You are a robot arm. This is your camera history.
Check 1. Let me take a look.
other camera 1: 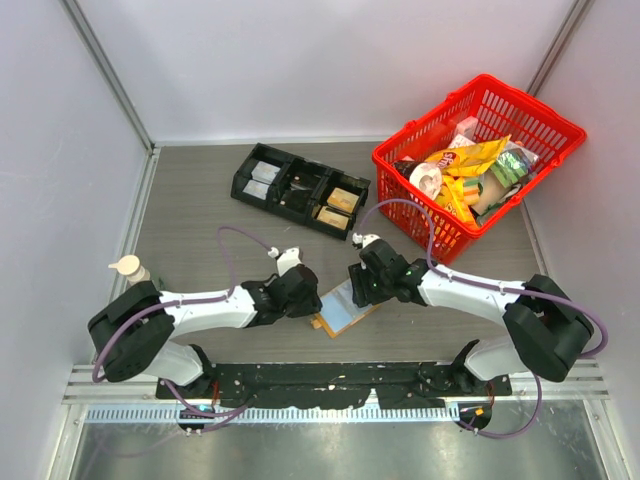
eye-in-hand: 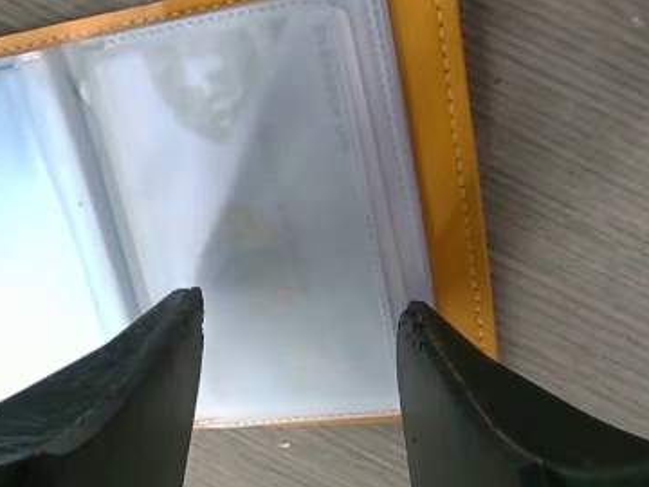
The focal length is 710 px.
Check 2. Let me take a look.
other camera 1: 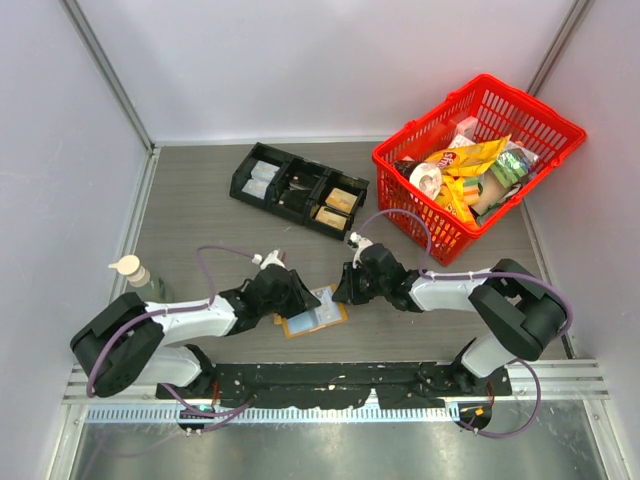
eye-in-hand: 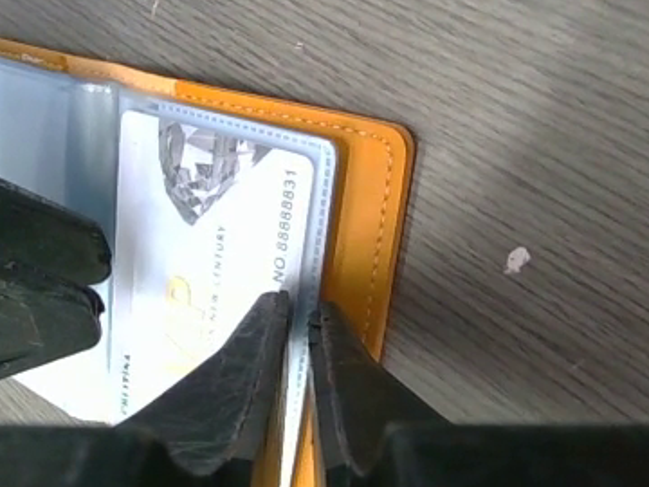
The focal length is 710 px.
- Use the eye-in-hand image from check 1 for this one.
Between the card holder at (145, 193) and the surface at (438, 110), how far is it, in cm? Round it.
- 7 cm
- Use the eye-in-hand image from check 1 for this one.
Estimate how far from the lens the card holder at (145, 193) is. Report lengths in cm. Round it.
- 15 cm
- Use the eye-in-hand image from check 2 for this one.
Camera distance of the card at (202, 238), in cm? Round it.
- 16 cm
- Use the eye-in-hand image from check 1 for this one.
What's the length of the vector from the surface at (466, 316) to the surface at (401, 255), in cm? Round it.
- 2 cm
